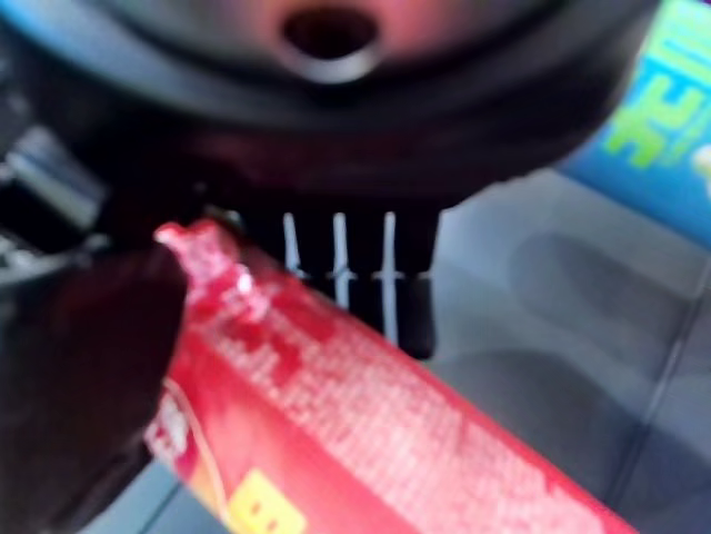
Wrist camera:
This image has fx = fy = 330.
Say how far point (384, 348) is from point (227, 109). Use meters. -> approx 0.069 m
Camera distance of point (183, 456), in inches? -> Roughly 3.3 in from the viewpoint.
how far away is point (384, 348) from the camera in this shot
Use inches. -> Approximately 3.7 in.
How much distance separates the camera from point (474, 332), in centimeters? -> Roughly 21.1 cm.
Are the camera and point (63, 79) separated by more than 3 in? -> No.
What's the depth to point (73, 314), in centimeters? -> The camera is 5.7 cm from point (73, 314).
